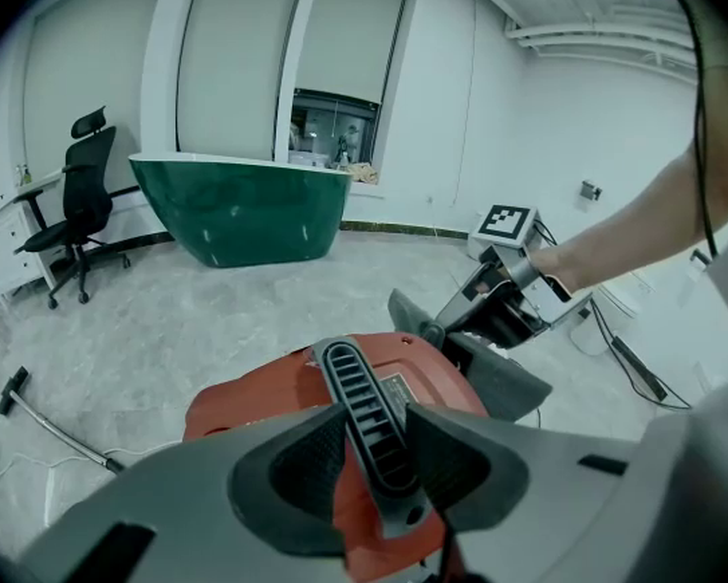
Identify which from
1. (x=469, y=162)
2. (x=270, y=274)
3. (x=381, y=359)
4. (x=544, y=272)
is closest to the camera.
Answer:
(x=381, y=359)

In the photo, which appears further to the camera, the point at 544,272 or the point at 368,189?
the point at 368,189

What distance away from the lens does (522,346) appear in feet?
2.869

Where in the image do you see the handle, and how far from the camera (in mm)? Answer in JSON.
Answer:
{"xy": [364, 394], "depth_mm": 111}

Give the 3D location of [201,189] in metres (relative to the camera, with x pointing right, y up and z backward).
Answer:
(-0.713, 0.461, -0.724)

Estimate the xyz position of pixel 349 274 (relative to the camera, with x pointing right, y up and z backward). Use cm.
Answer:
(-8.6, 10.3, -118.7)

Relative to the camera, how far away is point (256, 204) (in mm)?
881

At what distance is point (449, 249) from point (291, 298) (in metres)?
1.589

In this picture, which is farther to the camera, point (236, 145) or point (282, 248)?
point (236, 145)

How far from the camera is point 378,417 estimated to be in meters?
0.102

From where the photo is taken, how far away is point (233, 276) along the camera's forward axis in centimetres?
99.7

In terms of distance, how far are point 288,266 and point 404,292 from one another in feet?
2.237

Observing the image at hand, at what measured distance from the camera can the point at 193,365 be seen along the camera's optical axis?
55.2 cm

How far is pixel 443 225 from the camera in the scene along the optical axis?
2185 mm

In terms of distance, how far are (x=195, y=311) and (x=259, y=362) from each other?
438mm

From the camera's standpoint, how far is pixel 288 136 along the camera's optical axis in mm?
1277

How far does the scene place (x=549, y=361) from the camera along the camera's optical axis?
31.71 inches

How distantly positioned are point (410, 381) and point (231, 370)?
2.182 feet
